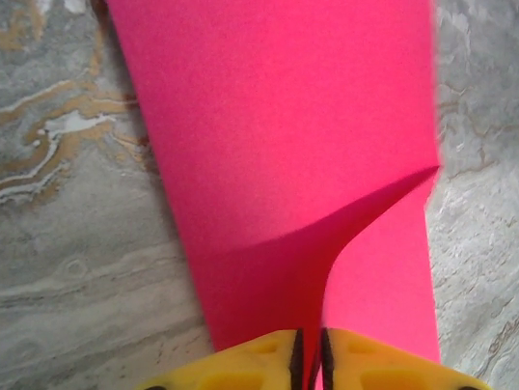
Query: Before approaching the paper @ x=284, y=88, how far must I move horizontally and vertically to be lined up?
Result: That's 0.8 centimetres to the left and 5.7 centimetres up.
Query: How far must you still advance to be level with the paper?
Result: That'd be 3.4 centimetres.
